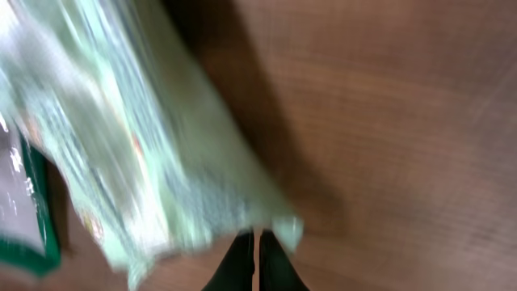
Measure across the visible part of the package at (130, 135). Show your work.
Real size ~ 5.5 cm
Edge pixels: (65, 178), (210, 84)
Size in the image = sqrt((210 - 65)**2 + (178 - 84)**2) = 173 px
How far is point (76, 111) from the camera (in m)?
0.075
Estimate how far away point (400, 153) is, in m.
0.080
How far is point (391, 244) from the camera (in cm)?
9.3
